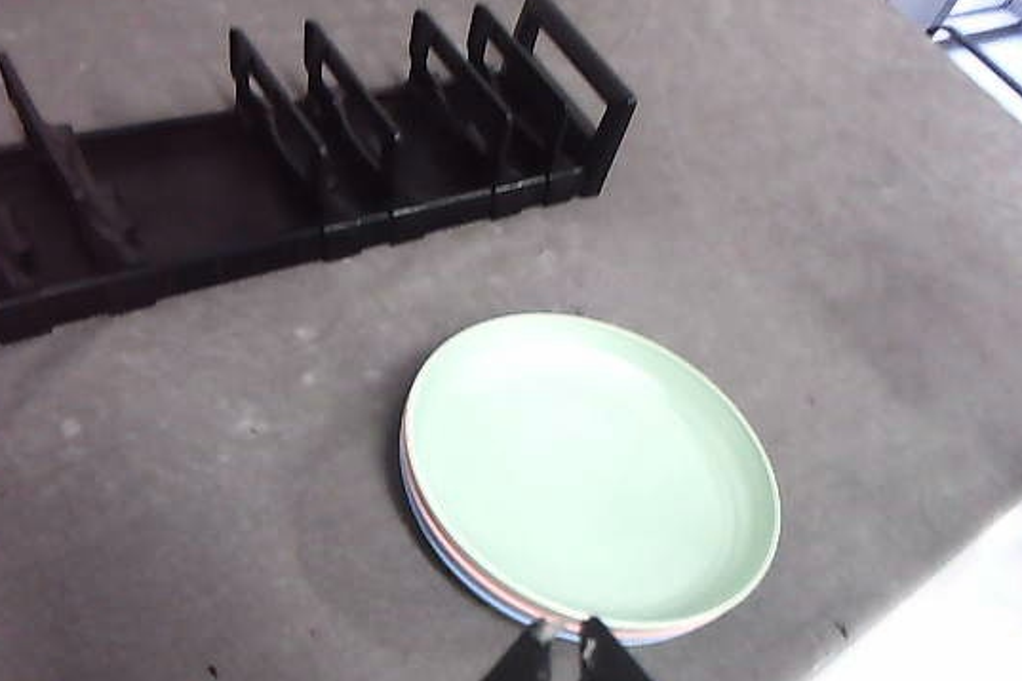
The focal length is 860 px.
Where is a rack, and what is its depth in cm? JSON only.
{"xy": [71, 225], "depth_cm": 45.9}
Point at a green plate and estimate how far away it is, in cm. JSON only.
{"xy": [587, 466], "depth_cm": 47.9}
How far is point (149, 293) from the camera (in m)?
0.453
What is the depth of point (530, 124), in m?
0.594
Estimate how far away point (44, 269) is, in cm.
43.9
